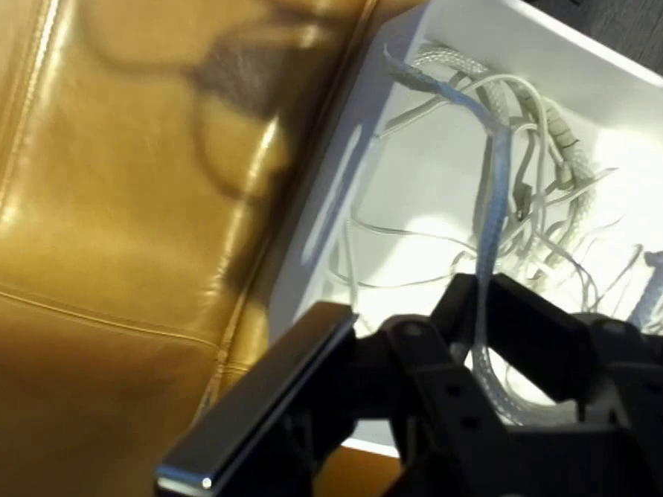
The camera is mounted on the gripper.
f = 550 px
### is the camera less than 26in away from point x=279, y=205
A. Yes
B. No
A.

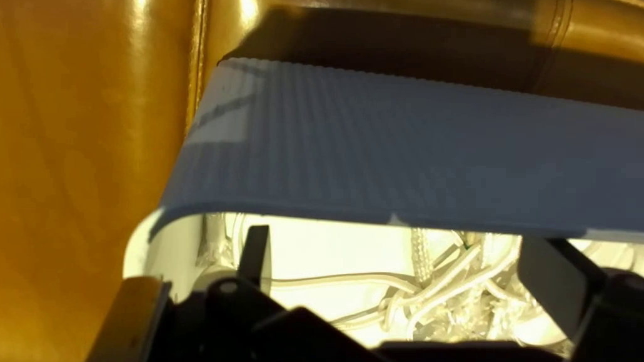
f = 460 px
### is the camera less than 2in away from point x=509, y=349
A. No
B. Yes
A.

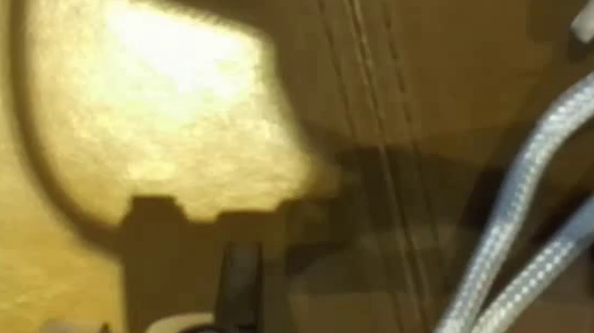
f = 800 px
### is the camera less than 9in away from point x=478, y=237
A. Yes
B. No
A.

